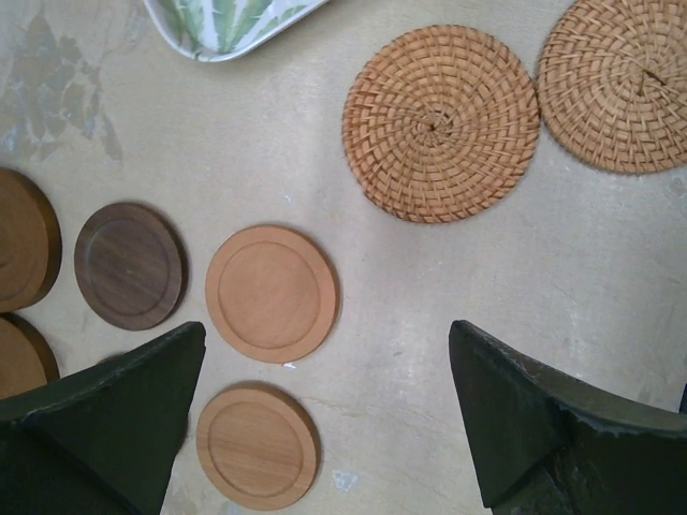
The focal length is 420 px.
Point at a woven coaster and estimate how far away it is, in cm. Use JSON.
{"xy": [442, 115], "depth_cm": 23.1}
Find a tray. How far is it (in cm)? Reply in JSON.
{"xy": [210, 31], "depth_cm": 25.6}
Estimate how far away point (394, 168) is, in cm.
24.1
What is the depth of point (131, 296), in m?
0.289
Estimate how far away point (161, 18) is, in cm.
24.8
